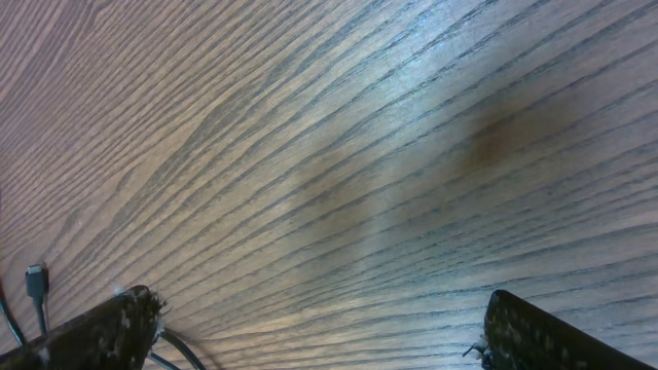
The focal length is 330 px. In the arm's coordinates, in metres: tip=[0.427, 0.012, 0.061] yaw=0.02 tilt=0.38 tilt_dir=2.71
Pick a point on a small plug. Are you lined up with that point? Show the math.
Small plug: pixel (37, 280)
Where the gripper would land: (375, 222)
Error right in the picture ≈ -0.283 m
Error up in the picture ≈ -0.092 m
Picture right, in the arm's axes = (cos(yaw), sin(yaw)) = (cos(0.02), sin(0.02)) = (1.000, 0.020)
Picture up, in the arm's axes = (-sin(yaw), cos(yaw)) = (-0.020, 1.000)
Move = error right × picture right + error up × picture up = -0.283 × (1.000, 0.020) + (-0.092) × (-0.020, 1.000) = (-0.281, -0.098) m
New position = tip + move = (0.427, 0.012) + (-0.281, -0.098) = (0.146, -0.086) m
Length of the move = √((-0.281)² + (-0.098)²) = 0.298 m
Lined up (within 0.02 m)? 0.298 ≥ 0.02, so no
